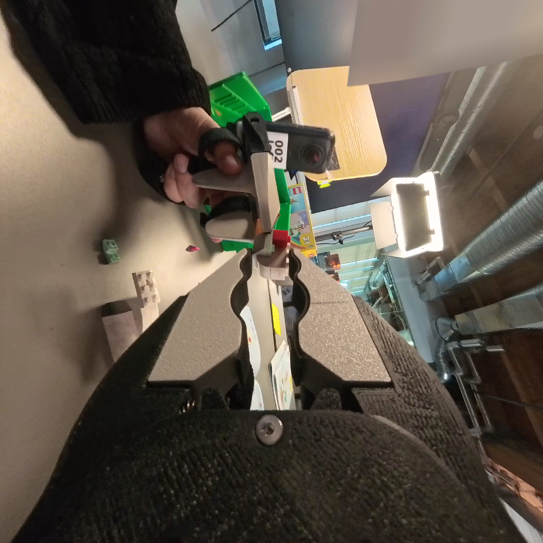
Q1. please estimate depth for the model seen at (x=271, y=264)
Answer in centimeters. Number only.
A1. 14.6

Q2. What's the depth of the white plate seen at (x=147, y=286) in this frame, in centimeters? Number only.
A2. 15.3

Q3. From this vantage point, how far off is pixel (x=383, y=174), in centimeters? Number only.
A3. 210.6

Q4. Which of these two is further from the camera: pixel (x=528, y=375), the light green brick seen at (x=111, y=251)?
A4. pixel (x=528, y=375)

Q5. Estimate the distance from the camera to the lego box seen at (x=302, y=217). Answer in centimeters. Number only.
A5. 56.1

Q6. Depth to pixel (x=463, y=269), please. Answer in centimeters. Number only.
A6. 307.2

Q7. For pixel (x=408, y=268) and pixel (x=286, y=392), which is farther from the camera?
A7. pixel (x=408, y=268)

